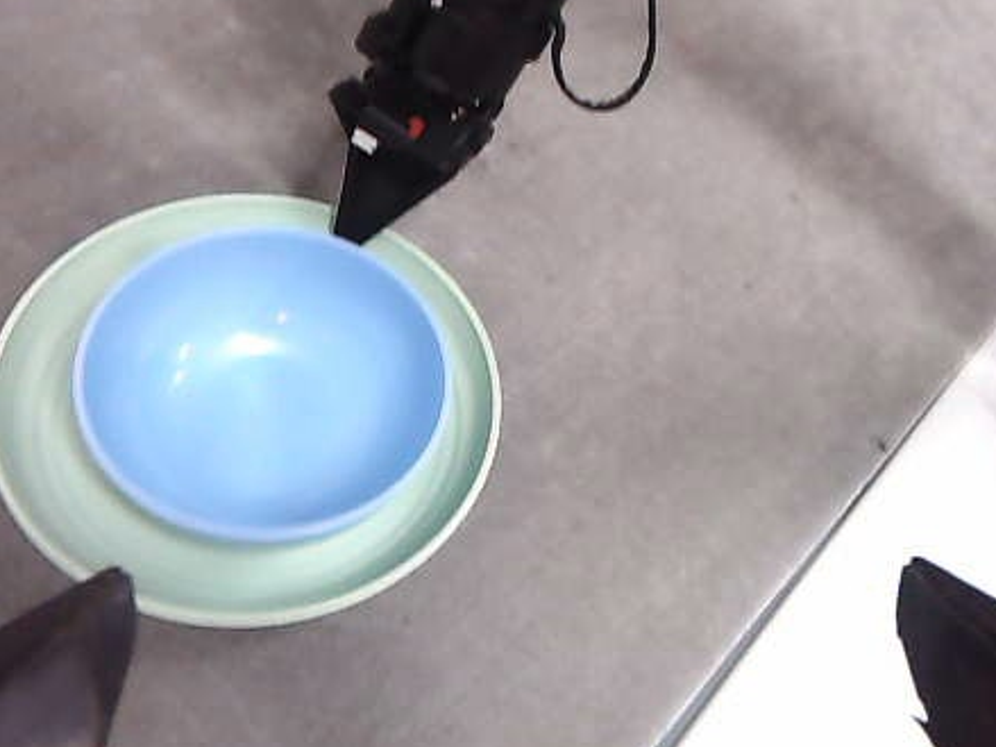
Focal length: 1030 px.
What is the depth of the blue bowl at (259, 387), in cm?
38.8
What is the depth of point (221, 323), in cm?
43.2
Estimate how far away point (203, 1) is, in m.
0.57
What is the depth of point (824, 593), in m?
0.45
